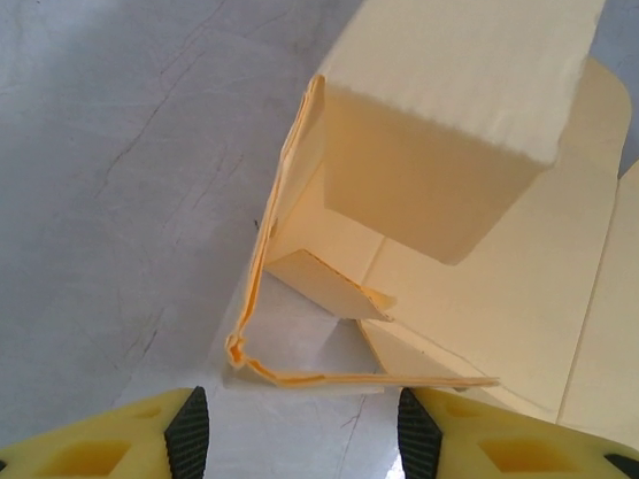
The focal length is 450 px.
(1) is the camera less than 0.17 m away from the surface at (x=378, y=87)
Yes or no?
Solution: Yes.
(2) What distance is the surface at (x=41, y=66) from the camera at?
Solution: The camera is 0.157 m from the surface at (x=41, y=66).
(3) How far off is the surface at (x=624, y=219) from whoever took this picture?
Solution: Somewhere near 0.230 m.
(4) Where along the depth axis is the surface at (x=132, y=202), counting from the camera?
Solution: Close to 0.157 m.
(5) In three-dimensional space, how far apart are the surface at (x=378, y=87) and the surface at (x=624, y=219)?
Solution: Estimated: 0.213 m.
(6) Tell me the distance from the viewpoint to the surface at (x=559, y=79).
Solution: I'd estimate 0.073 m.
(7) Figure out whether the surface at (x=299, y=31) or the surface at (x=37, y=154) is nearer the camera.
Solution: I'd say the surface at (x=37, y=154).
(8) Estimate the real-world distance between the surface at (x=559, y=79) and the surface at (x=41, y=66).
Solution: Looks like 0.166 m.
